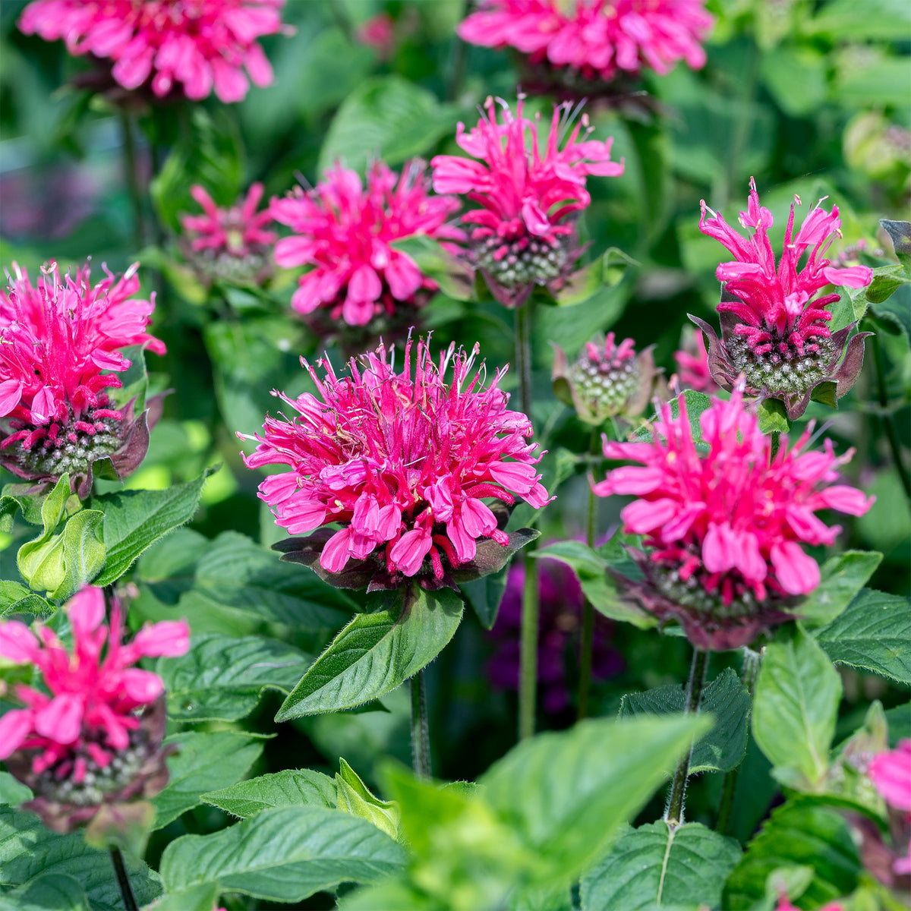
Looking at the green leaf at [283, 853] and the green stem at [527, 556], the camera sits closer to the green leaf.
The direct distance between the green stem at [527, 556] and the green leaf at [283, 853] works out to 11.0 centimeters.
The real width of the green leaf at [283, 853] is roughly 1.8 centimeters.
